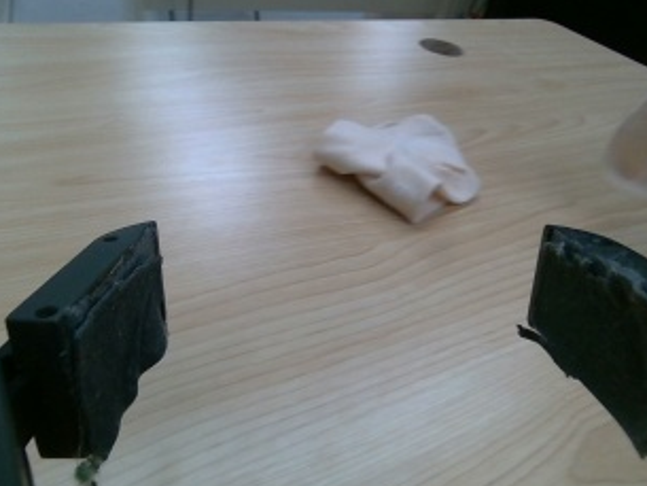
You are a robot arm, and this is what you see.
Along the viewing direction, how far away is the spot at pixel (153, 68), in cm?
35.9
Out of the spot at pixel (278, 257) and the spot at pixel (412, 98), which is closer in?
spot at pixel (278, 257)
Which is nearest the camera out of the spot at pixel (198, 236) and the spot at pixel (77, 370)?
spot at pixel (77, 370)
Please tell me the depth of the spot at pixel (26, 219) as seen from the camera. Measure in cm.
22.0
